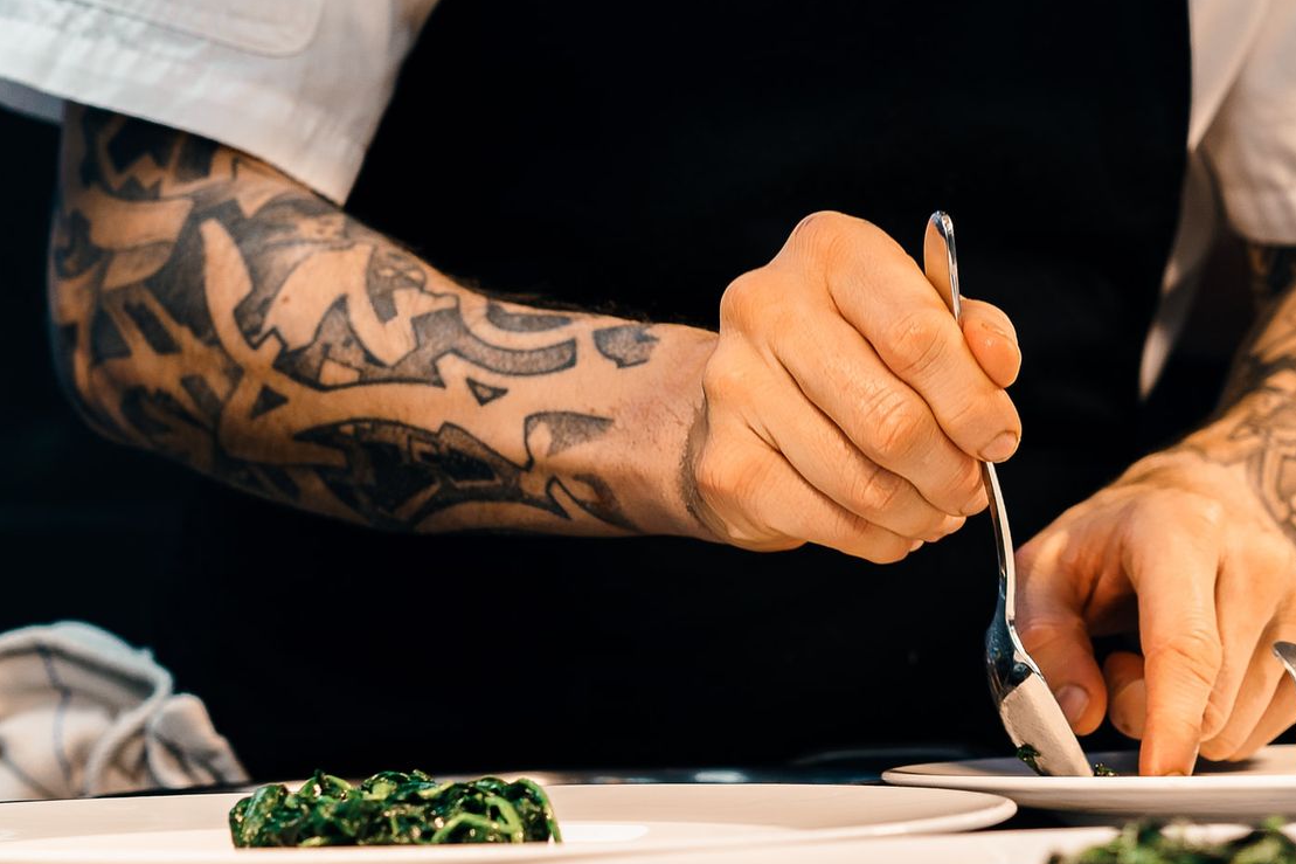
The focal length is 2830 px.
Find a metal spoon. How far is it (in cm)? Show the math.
Location: (1005, 648)
Opposite edges: (935, 216), (1042, 772)
Size in the image = √((1042 - 935)² + (772 - 216)²) = 566 px
Real size ≈ 20.6 cm
Distance from the camera = focal length · real size / size in the image = 2830 · 20.6 / 566 = 103.0 cm
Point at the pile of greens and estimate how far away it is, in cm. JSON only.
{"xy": [1194, 863], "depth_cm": 75.0}
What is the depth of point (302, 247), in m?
1.253
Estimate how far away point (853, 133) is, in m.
1.383
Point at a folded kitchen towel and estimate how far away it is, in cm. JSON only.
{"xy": [57, 723], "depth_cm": 122.5}
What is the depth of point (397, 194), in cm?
141.0
